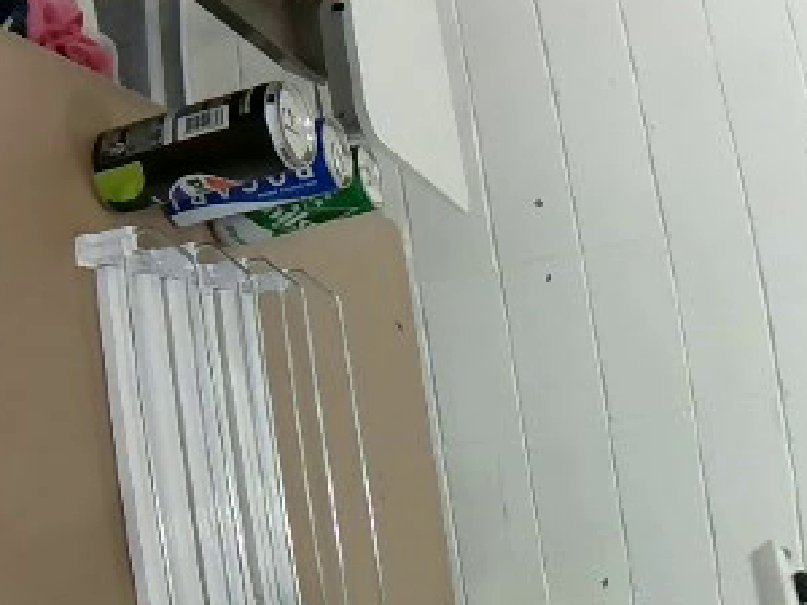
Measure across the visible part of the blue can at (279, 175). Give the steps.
Physical size ≈ 13.4 cm
Opposite edges: (172, 221), (348, 146)
Size in pixels = √((348 - 172)² + (221 - 146)²) = 191 px
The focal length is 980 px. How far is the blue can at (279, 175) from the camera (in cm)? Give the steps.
Distance from the camera = focal length · physical size / size in pixels = 980 · 13.4 / 191 = 68.8 cm
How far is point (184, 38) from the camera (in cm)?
245.7
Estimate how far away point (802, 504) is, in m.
2.005
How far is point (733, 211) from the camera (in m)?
2.064
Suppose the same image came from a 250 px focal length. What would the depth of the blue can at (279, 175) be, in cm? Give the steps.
Distance from the camera = focal length · physical size / size in pixels = 250 · 13.4 / 191 = 17.5 cm
